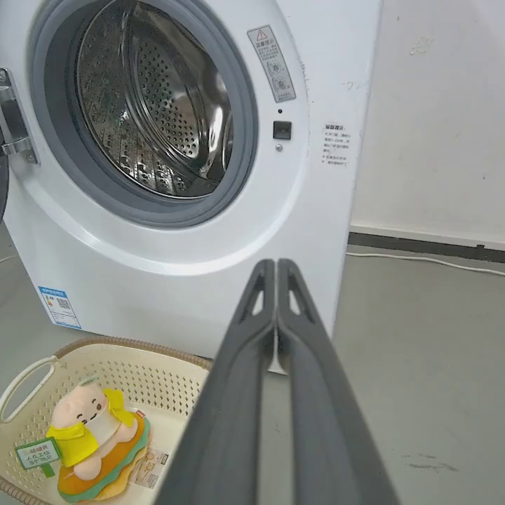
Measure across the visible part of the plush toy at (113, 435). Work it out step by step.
Real size: about 12.8 cm
Edges: (58, 447), (149, 428)
Size in pixels = sqrt((149 - 58)^2 + (447 - 428)^2) = 93 px
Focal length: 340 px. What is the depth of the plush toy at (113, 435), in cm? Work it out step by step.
Depth = focal length * real size / size in pixels = 340 * 12.8 / 93 = 46.8 cm
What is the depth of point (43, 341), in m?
0.756
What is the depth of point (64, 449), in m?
0.447
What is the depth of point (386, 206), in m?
0.976
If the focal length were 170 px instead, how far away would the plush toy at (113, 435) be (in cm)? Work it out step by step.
Depth = focal length * real size / size in pixels = 170 * 12.8 / 93 = 23.4 cm
